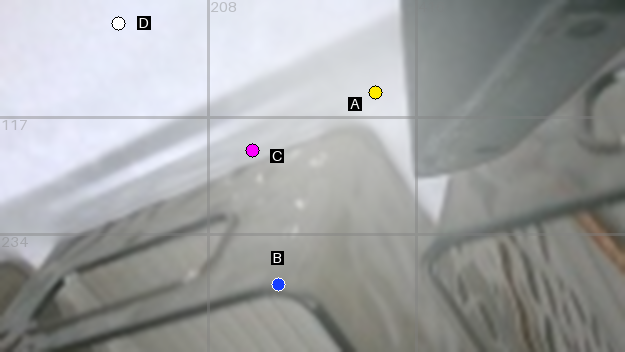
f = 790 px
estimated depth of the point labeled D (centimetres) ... 24.3
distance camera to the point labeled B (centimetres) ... 18.7
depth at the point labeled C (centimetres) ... 26.1
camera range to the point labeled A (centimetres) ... 23.7
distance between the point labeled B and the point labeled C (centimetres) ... 8.3
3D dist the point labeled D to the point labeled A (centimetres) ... 8.3
